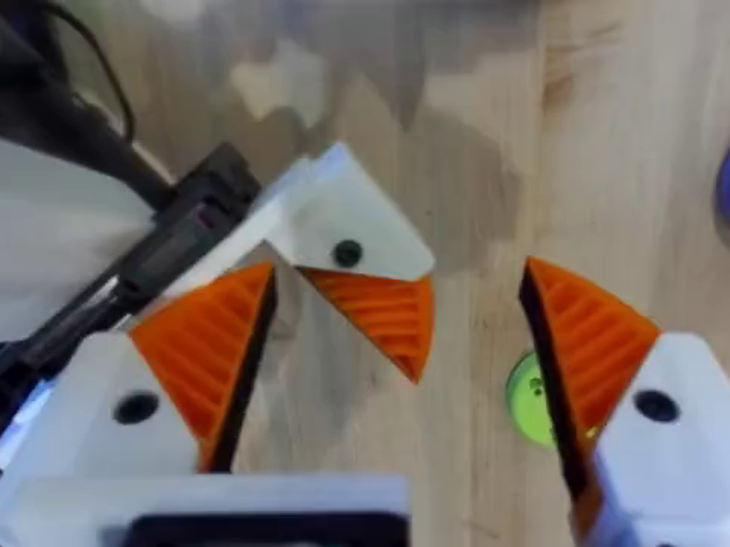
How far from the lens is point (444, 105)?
344mm

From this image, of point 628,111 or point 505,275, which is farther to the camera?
point 505,275

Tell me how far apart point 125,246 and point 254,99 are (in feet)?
0.65

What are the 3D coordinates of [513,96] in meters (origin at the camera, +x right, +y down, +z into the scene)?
(0.092, -0.110, 0.342)

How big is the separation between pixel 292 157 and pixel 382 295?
6.95 inches

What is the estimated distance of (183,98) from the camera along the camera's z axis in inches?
13.43

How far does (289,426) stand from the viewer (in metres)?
0.44

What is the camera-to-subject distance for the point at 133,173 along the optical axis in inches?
7.29

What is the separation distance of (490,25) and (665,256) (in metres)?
0.20

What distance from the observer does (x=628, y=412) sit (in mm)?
117

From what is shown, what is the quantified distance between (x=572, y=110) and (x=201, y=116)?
0.761ft

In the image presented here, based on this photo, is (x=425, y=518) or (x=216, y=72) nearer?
(x=216, y=72)

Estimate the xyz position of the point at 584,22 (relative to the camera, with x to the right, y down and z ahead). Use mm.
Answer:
(131, -150, 324)

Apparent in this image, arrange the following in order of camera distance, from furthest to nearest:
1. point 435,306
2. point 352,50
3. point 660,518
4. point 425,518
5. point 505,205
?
point 425,518 > point 435,306 > point 505,205 > point 352,50 > point 660,518

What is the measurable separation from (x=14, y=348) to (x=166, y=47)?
0.717ft

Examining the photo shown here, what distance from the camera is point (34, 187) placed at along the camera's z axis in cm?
12.9

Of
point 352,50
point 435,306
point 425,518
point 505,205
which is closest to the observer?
point 352,50

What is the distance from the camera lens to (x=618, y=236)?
0.38 metres

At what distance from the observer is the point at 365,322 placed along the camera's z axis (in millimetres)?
214

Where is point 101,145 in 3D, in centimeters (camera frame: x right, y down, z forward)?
(-8.5, -4.1, 18.1)

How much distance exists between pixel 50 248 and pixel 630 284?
37.2cm

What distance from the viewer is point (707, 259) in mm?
389
